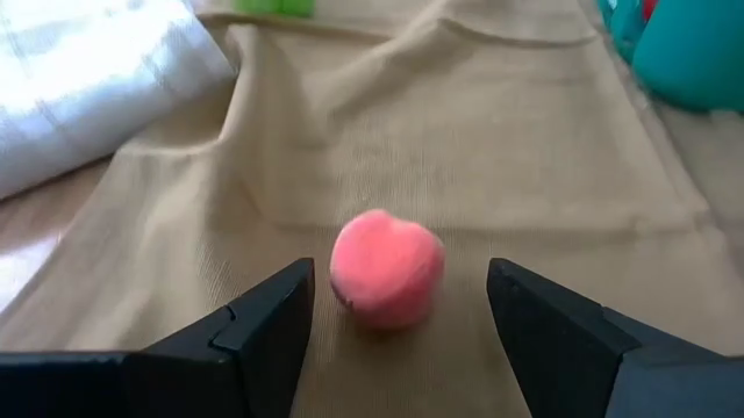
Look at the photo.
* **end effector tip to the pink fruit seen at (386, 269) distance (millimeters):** 16
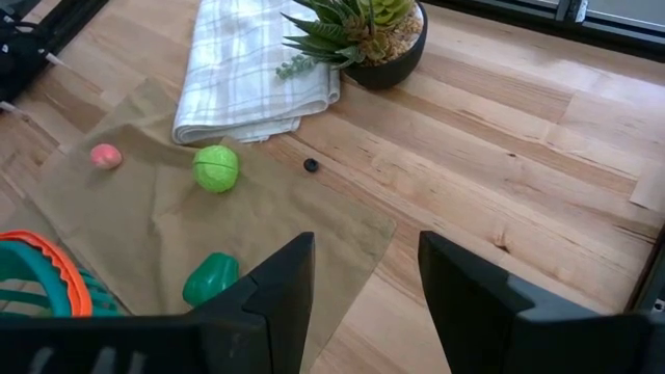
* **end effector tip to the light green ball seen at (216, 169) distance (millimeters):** 286
